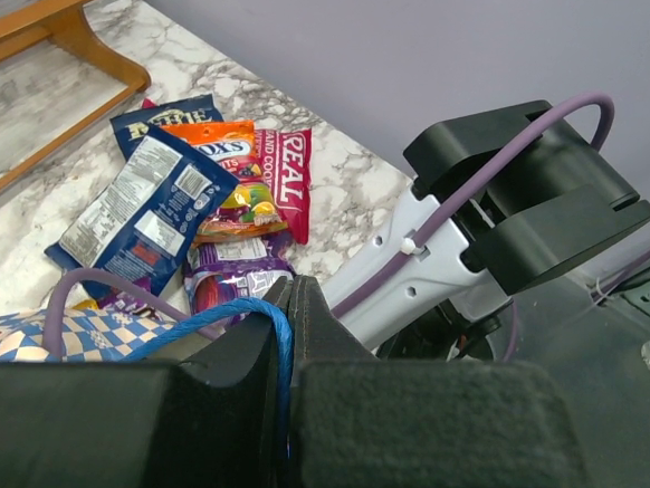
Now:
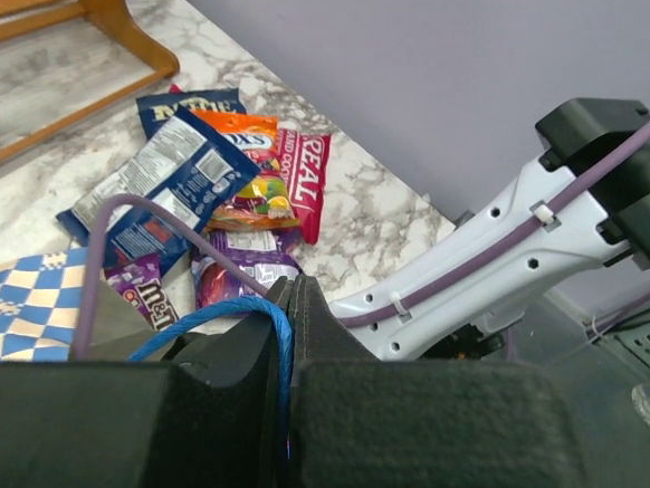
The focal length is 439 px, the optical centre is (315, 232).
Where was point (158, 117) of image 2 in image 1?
[133, 136]
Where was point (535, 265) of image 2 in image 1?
moved
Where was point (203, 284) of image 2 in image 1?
[198, 300]
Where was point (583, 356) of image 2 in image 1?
[590, 319]
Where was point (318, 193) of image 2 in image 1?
[304, 191]
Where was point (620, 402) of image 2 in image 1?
[630, 360]
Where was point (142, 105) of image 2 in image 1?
[116, 125]
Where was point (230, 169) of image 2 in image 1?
[209, 183]
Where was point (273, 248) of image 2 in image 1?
[263, 254]
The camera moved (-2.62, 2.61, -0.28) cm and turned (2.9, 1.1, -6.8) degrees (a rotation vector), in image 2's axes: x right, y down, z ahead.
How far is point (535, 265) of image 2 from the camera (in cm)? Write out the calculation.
In image 1: it moved, so can't triangulate
Depth by eye ≈ 23.4 cm
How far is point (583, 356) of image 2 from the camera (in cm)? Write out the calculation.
In image 1: (590, 319)
Lens distortion: small
With the camera's turn undone = (590, 319) rotated by (-2.9, -1.1, 6.8) degrees = (568, 373)
Parallax in y = 373 − 356 = 17 px
Pixels from centre = 373 − 232 = 141 px
Depth = (focal length × move down − pixels from centre × move ahead) / parallax = (439 × 2.61 − 141 × (-0.28)) / 17 = (1145.79 − (-39.48)) / 17 = 1185.27 / 17 = 69.7 cm
